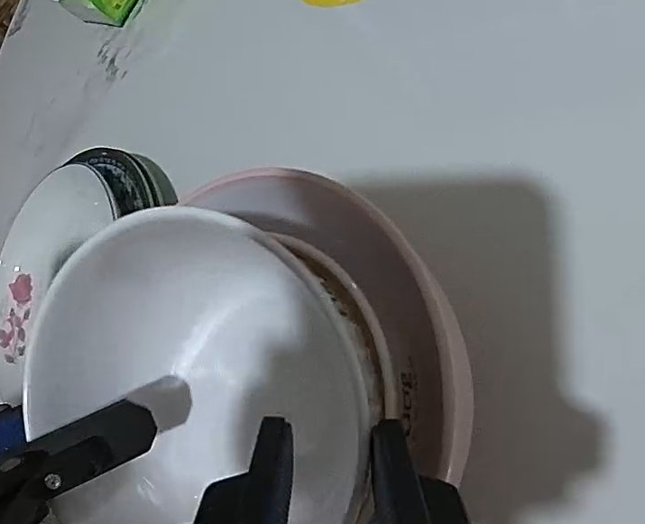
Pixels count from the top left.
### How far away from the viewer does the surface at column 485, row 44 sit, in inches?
About 9.3 inches.

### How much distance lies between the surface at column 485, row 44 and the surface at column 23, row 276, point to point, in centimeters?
They're about 35.0 centimeters apart.

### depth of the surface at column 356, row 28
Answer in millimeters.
About 282 millimeters from the camera.

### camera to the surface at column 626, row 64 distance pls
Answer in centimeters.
The surface at column 626, row 64 sits about 19.6 centimeters away.

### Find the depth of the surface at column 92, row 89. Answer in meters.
I'd estimate 0.439 meters.

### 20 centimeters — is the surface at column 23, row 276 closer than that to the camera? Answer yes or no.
No.

